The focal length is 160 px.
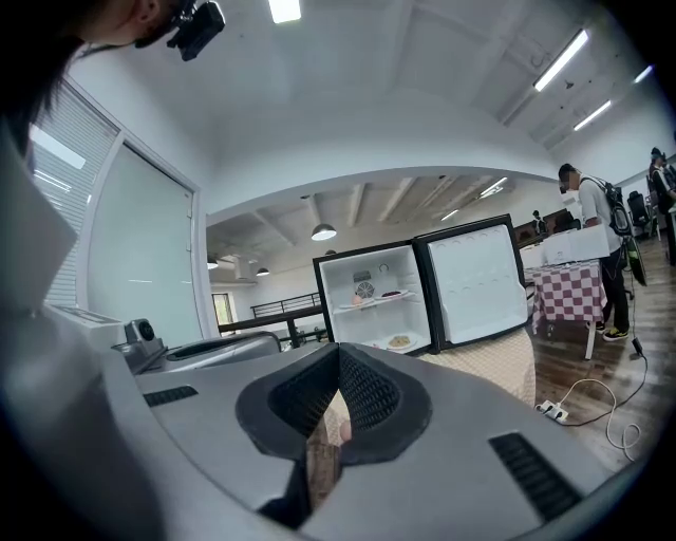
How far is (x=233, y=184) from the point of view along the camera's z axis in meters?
1.490

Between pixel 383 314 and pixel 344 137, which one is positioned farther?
pixel 344 137

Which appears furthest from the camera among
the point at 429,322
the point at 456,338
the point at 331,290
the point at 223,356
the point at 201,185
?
the point at 201,185

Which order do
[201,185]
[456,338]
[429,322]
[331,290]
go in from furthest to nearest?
[201,185]
[331,290]
[429,322]
[456,338]

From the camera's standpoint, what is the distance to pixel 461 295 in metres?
0.506

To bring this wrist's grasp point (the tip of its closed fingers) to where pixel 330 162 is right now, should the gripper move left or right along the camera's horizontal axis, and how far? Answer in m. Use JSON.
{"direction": "left", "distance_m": 0.093}

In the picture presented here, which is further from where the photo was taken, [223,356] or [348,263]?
[348,263]

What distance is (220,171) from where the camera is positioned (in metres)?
1.509

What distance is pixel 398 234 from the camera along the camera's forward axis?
4.620 m

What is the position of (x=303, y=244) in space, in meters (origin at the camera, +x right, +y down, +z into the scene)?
(-1.001, -0.663, 4.376)

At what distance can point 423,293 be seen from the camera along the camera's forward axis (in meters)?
0.596

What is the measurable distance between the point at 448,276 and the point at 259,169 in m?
1.981

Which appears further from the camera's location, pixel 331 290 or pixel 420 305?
pixel 331 290

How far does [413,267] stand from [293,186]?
1412 millimetres

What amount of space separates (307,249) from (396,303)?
3848mm

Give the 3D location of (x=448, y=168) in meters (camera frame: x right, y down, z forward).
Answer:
(1.371, -1.259, 1.593)

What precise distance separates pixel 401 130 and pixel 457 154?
0.818 metres

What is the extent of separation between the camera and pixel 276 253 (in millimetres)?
4326

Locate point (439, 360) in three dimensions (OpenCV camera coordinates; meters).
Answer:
(0.377, 0.348, 0.494)

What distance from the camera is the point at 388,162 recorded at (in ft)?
4.994

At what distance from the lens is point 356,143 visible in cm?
155.2

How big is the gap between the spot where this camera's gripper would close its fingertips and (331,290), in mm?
676

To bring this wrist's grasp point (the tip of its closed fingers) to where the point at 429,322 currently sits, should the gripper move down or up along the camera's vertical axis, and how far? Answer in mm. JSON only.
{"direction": "down", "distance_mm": 167}

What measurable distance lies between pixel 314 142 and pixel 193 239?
1653mm

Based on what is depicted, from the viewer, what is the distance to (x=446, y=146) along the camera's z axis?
157.8 centimetres

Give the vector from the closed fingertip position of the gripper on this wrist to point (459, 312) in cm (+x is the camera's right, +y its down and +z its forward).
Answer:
(45.6, 11.1, 39.7)

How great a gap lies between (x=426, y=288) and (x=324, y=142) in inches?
73.81
